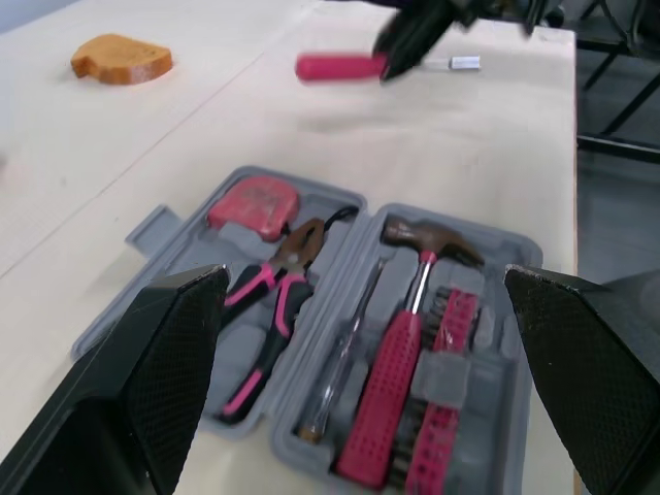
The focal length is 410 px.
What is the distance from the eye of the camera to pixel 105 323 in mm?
249

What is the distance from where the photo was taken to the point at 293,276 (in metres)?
0.275

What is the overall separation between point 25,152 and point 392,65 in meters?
0.361

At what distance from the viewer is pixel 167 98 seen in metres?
0.466

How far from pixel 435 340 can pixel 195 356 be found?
19.0 cm

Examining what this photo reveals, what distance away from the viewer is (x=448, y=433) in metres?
0.207

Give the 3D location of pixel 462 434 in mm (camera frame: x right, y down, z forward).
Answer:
(70, 100, 214)

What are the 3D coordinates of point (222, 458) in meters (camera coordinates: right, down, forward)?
(-0.056, 0.110, 0.209)

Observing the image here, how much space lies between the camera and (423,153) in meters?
0.394

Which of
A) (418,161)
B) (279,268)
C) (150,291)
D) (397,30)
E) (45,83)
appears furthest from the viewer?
(45,83)

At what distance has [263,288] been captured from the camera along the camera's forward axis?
26.9cm

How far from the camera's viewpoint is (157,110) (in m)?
0.448

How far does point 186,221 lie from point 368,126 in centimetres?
21.8

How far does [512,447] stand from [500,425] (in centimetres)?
1.4

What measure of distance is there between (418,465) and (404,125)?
0.329m

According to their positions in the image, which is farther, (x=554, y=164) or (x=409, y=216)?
(x=554, y=164)

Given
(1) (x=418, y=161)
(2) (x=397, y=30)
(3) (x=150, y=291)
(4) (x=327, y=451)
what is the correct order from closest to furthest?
(3) (x=150, y=291), (4) (x=327, y=451), (2) (x=397, y=30), (1) (x=418, y=161)

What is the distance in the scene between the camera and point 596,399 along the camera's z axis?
0.068 metres

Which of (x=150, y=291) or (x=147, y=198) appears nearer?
(x=150, y=291)

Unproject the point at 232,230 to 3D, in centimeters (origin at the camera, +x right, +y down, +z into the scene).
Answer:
(-7.3, -1.2, 30.4)

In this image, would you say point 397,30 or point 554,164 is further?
point 554,164

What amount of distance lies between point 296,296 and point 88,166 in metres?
0.260

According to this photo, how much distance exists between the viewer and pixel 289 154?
391mm
